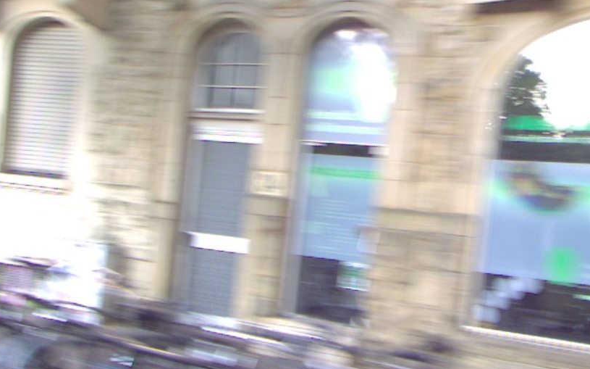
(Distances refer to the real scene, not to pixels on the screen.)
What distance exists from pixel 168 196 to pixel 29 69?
2.93 m

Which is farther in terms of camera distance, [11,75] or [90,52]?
[11,75]

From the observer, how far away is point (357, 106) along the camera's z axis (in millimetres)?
8234

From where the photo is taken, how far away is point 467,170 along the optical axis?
23.8 feet

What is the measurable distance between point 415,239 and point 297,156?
181 cm

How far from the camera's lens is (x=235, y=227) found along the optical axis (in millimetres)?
8875

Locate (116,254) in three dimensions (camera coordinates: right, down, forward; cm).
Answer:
(-214, 84, 918)

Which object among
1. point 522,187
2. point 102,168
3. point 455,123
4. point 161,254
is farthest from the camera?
point 102,168

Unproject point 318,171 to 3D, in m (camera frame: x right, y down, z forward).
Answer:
(0.30, -0.14, 8.43)

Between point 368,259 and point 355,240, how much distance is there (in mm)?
361

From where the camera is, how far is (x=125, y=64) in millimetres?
9657

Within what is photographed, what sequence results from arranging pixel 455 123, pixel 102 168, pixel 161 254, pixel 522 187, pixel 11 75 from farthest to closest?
pixel 11 75 > pixel 102 168 > pixel 161 254 > pixel 455 123 > pixel 522 187

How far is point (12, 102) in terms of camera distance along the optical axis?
10636 mm

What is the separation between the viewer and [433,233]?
24.1 feet

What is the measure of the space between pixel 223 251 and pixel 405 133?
9.01 feet

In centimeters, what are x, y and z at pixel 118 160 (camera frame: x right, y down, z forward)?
(-218, -26, 961)

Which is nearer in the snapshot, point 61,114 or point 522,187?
point 522,187

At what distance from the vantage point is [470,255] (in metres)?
7.09

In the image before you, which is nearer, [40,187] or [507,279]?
[507,279]

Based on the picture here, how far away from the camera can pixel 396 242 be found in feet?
24.6

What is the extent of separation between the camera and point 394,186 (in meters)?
7.69

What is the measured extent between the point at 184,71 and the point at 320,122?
6.31 feet

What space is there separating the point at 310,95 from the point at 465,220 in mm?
2472
